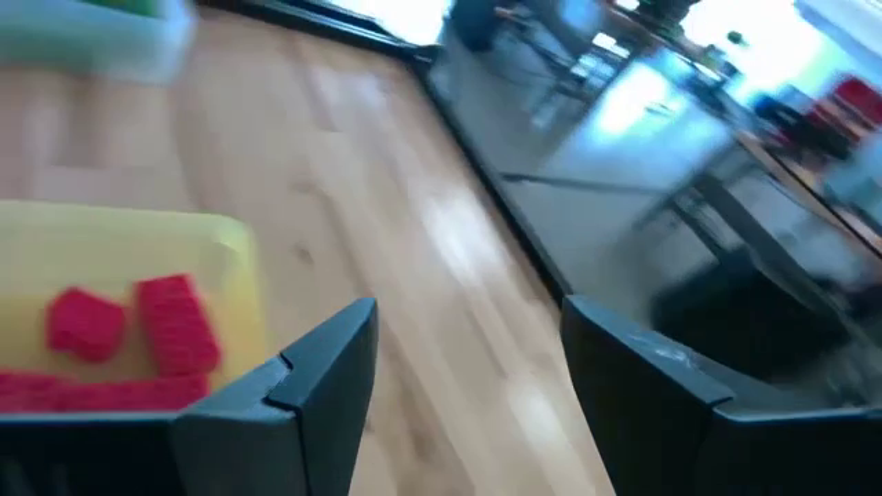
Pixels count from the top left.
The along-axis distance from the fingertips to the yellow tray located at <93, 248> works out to 13.9 centimeters.
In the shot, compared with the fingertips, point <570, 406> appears lower.
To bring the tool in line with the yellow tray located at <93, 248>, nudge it left.
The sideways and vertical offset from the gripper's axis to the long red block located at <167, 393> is 15.6 centimeters to the left and 10.2 centimeters down.
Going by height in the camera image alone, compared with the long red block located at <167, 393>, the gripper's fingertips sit higher.
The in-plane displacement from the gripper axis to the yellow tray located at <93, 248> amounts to 20.5 centimeters to the left and 3.4 centimeters down.
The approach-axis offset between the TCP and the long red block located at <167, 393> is 10.0 centimeters.
